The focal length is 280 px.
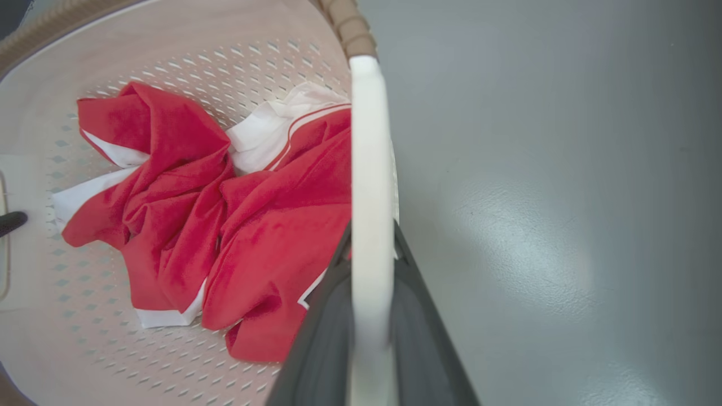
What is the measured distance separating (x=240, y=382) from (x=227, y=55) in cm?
20.8

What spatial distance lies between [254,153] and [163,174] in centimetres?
6.6

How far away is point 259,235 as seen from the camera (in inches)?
7.26

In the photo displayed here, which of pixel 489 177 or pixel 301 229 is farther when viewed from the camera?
pixel 489 177

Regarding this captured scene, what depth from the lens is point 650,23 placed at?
250mm

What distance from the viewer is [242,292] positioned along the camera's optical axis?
0.580 feet

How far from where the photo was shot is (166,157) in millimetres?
191

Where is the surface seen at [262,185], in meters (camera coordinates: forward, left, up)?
(0.184, 0.065, 0.010)

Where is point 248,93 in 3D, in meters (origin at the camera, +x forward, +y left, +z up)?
(0.200, 0.081, 0.078)

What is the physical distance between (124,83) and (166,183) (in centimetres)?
7.0

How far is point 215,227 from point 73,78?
4.96 inches

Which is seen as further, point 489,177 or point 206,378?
point 489,177

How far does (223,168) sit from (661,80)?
0.407 m

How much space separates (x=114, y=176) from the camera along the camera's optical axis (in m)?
0.195

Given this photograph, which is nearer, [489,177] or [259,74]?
[259,74]

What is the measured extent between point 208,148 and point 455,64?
21.7cm

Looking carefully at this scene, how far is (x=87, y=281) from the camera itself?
0.207 metres

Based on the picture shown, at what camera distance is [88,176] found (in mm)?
208

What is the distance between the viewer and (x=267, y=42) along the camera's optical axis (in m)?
0.150

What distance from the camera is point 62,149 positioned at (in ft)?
0.625

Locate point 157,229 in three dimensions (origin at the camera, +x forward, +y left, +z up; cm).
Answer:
(19.6, 14.6, -2.1)
